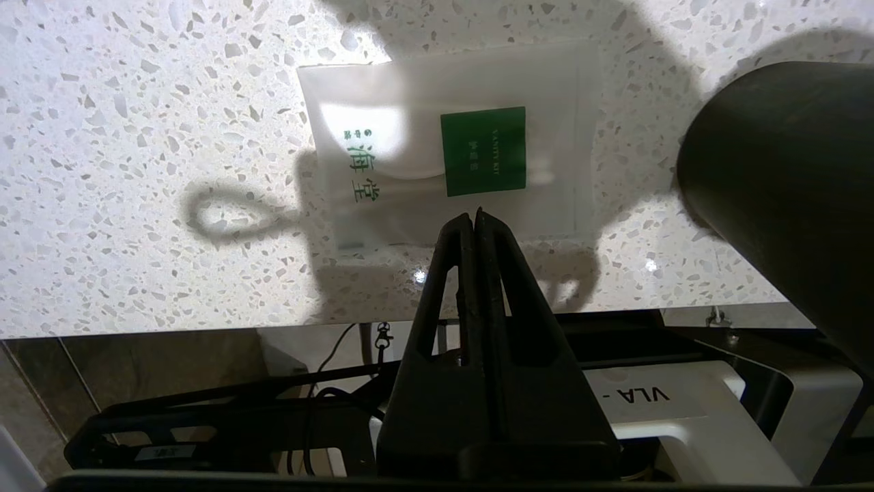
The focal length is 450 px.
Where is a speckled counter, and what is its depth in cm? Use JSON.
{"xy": [102, 137], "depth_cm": 15.4}
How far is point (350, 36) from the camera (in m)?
0.142
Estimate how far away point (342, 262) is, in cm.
18.0
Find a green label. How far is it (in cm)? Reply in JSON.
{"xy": [450, 144], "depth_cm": 15.3}
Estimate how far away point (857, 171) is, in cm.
9.7
